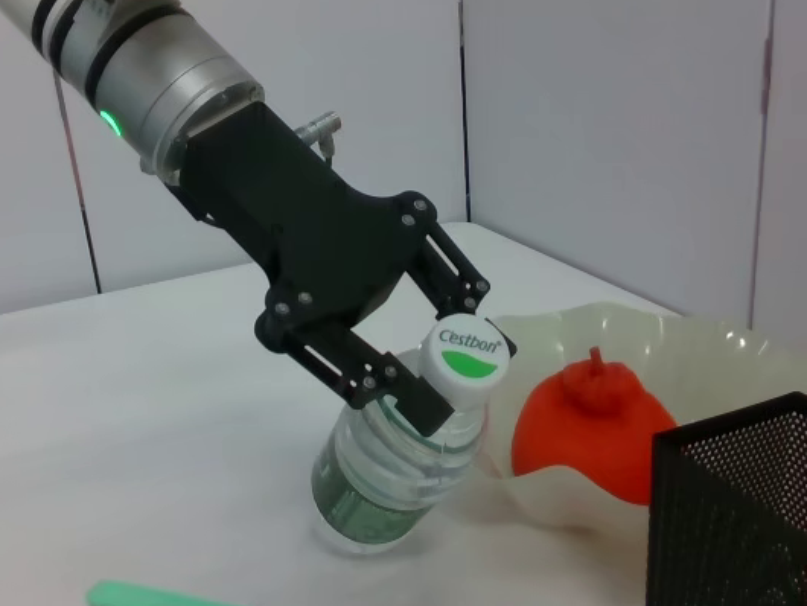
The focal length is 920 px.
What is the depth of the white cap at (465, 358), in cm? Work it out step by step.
Actual size ≈ 3.3 cm
Opposite edges: (435, 328), (493, 386)
Apparent size = √((493 - 435)² + (386 - 328)²) = 82 px
Distance from the camera = focal length · actual size / apparent size = 920 · 3.3 / 82 = 37.0 cm
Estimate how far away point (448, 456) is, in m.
0.39
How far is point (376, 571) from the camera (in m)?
0.46
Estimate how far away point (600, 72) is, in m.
0.74
